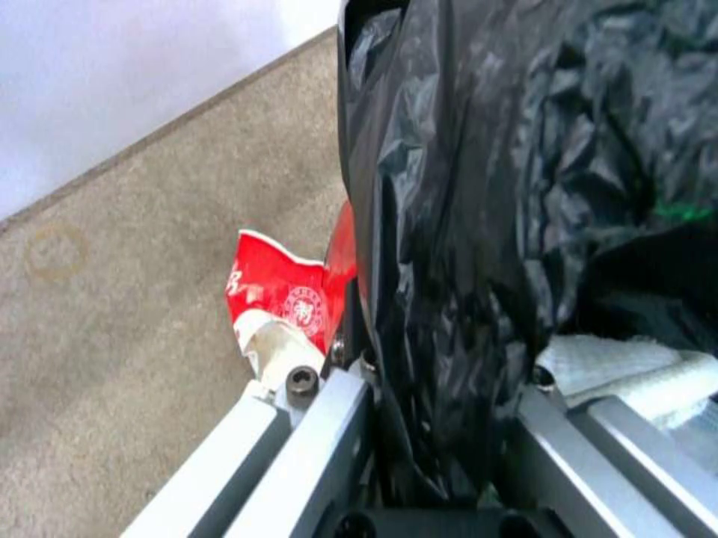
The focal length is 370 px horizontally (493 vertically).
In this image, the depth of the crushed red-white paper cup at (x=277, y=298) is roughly 14.2 inches.
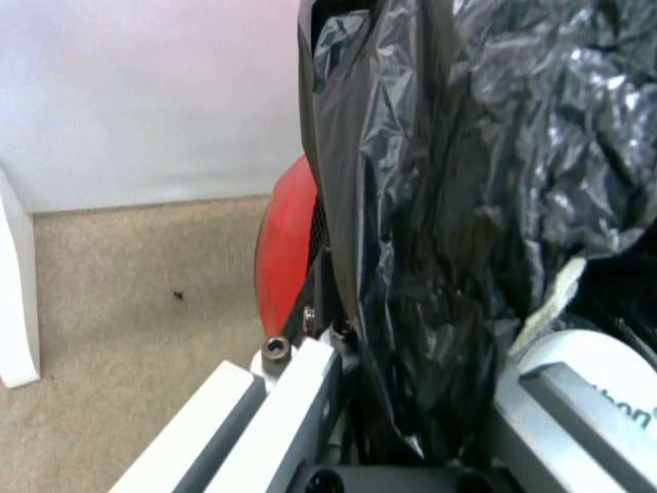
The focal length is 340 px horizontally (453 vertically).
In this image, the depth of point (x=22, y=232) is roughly 13.5 inches.
